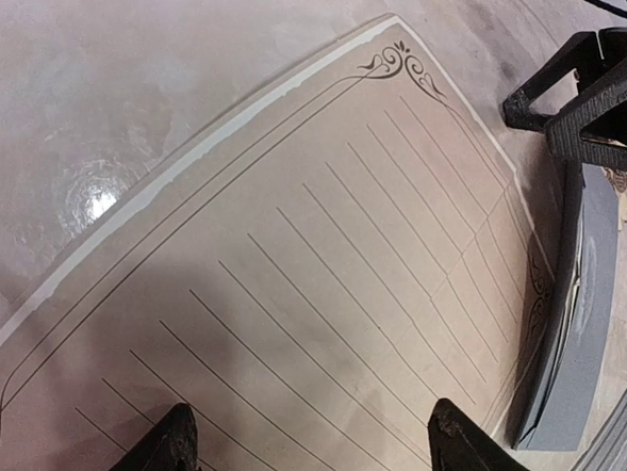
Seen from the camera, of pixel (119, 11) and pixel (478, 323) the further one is pixel (478, 323).
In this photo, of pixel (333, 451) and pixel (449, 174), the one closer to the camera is pixel (333, 451).
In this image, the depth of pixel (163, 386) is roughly 9.4 cm.
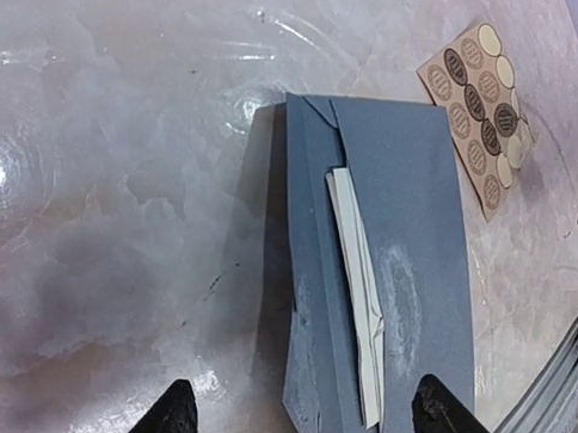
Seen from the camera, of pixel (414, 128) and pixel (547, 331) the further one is pixel (547, 331).
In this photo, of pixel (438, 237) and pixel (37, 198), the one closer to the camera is pixel (37, 198).
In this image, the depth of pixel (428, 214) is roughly 22.5 cm.
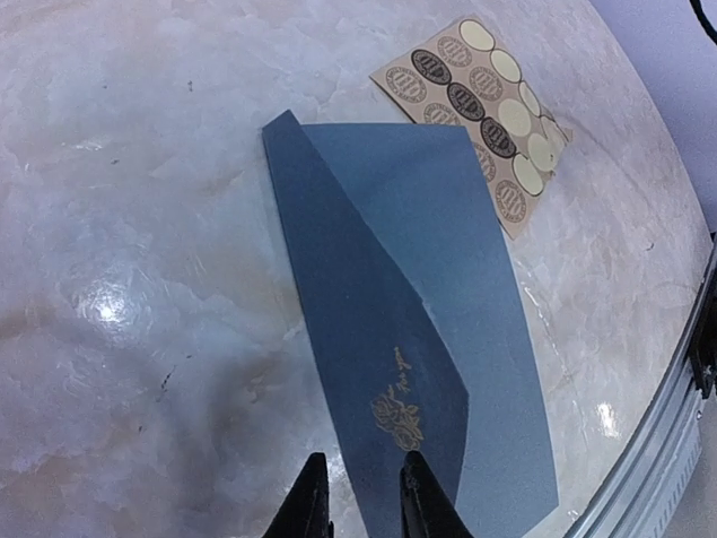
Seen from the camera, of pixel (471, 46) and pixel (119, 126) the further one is pixel (471, 46).
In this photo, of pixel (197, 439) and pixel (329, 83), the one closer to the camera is pixel (197, 439).
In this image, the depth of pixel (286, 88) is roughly 16.4 cm.
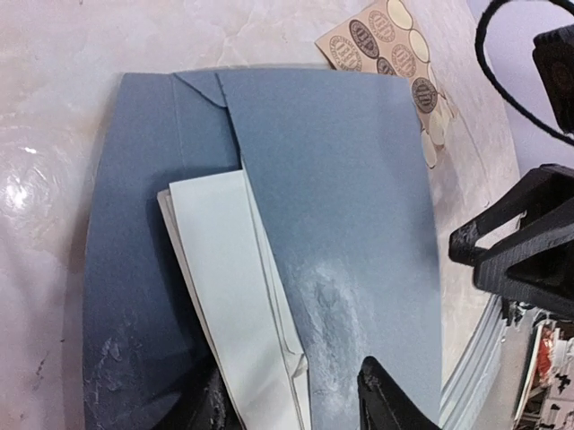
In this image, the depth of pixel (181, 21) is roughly 9.7 cm.
